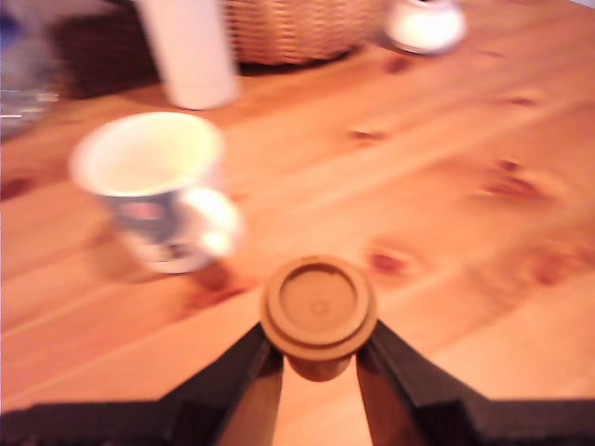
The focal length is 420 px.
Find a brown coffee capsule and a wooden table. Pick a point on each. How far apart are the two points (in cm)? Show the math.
Brown coffee capsule: pixel (318, 308), depth ≈ 10.7 cm
Wooden table: pixel (465, 233), depth ≈ 29.7 cm
Difference across the image ≈ 11.4 cm
Depth difference = 29.7 - 10.7 = 19.0 cm
Distance = √(difference across the image² + depth difference²) = √(11.4² + 19.0²) = 22.2 cm
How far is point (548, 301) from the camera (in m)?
0.26
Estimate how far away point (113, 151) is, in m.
0.26
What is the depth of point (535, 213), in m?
0.31
